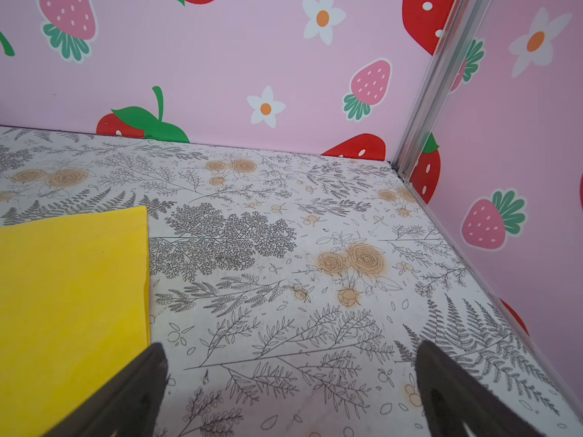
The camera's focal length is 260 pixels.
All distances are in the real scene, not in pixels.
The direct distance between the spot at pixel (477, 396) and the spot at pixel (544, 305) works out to 290 millimetres.
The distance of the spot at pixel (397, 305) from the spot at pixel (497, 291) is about 172 millimetres.
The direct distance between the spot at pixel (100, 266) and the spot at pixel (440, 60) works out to 512 millimetres.
